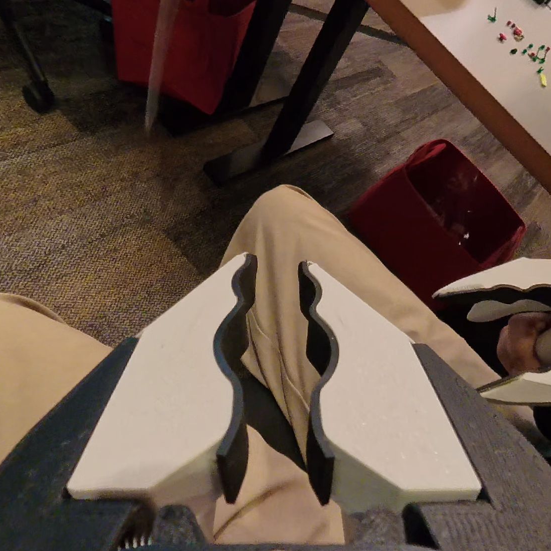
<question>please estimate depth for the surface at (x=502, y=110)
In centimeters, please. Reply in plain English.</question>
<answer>Close to 54.2cm.</answer>
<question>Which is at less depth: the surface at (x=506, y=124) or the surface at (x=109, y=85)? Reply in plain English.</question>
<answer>The surface at (x=506, y=124), it seems.</answer>
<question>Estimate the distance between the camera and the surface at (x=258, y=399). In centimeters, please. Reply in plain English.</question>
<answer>It's roughly 34.4cm from the lens.</answer>
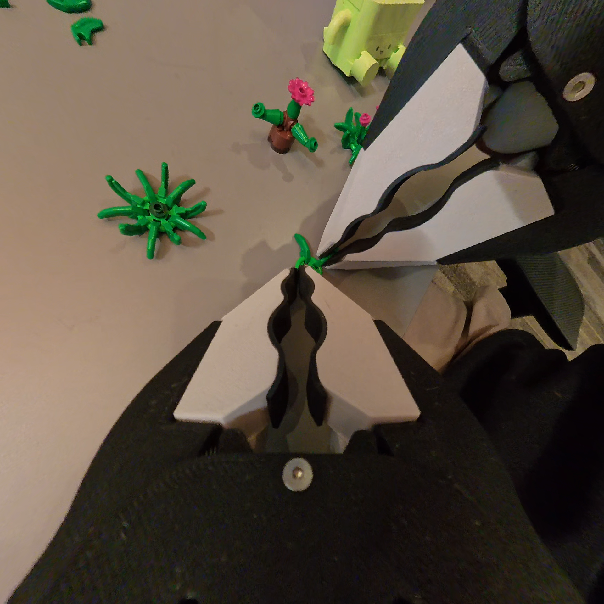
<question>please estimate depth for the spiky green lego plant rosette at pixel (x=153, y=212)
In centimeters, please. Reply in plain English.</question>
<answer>Close to 12.0cm.</answer>
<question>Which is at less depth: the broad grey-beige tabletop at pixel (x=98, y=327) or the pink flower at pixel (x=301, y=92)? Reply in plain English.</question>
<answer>The broad grey-beige tabletop, it seems.</answer>
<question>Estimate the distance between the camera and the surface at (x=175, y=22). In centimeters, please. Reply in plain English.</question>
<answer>It's roughly 15.1cm from the lens.</answer>
